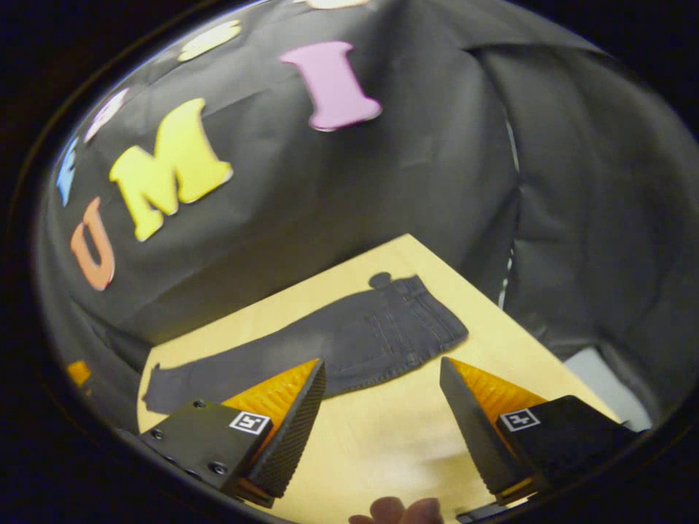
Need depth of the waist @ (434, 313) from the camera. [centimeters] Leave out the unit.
32.9

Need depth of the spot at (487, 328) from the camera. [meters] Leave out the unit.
0.272

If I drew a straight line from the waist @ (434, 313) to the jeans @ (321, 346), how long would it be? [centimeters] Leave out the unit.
19.2

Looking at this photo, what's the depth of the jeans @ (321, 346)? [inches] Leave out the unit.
14.3

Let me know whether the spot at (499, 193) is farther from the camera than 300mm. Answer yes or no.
yes

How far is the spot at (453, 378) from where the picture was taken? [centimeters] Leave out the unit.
10.2

